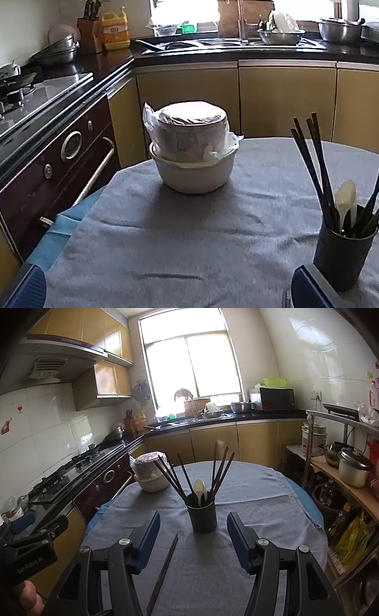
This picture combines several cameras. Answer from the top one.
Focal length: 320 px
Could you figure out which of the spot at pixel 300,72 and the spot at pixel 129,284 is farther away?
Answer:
I think the spot at pixel 300,72.
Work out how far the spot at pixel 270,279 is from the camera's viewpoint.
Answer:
Close to 41.8 cm.
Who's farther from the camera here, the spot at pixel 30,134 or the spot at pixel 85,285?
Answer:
Probably the spot at pixel 30,134.
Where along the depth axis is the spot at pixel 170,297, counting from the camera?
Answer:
Around 40.2 cm.
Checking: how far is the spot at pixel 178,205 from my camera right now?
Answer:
Somewhere near 59.8 cm.
